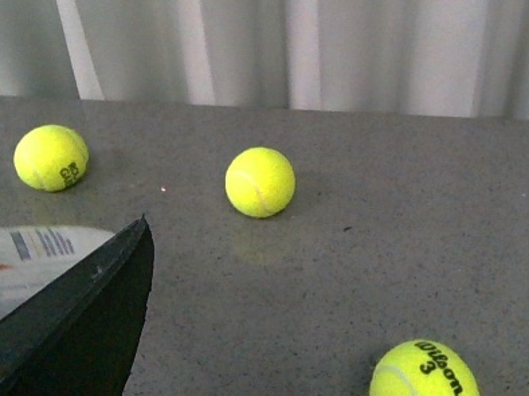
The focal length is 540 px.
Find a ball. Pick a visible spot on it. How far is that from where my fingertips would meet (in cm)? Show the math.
Where the fingertips would meet: at (366, 239), depth ≈ 10.0 cm
Ball: at (423, 391), depth ≈ 30.1 cm
Forward = object depth - fingertip depth = 30.1 - 10.0 = 20.1 cm
Right of the fingertips ≈ 4.8 cm
Down from the fingertips ≈ 13.2 cm
Straight-line distance = sqrt(forward^2 + right^2 + down^2) = sqrt(20.1^2 + 4.8^2 + 13.2^2) = 24.5 cm
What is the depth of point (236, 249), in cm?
48.7
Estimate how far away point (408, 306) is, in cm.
43.0
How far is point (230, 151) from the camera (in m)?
0.63
